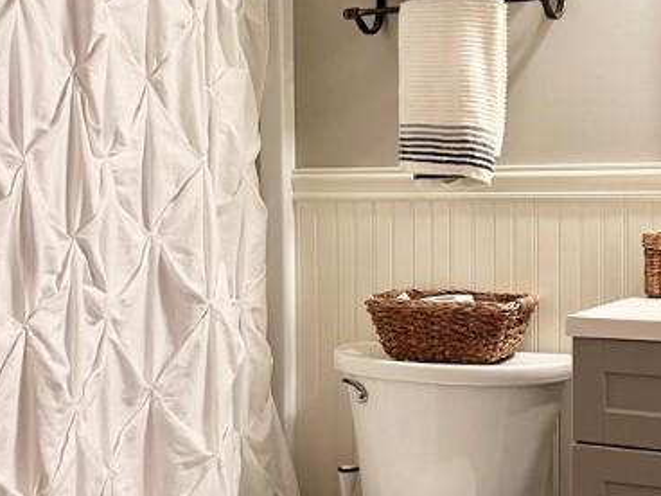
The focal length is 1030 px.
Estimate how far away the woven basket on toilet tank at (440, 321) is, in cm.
181.0
